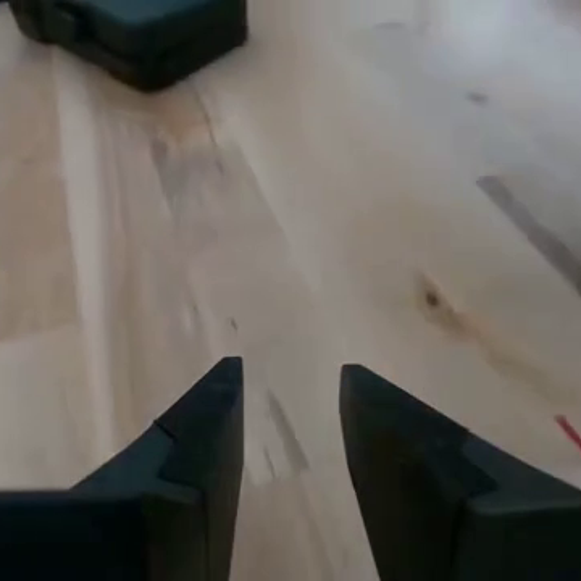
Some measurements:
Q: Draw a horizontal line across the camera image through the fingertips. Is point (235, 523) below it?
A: yes
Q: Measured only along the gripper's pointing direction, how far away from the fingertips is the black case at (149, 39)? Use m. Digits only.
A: 0.217
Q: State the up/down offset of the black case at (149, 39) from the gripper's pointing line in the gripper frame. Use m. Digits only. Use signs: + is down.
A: -0.085
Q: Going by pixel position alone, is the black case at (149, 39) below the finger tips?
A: no
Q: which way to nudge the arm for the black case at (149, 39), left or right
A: left
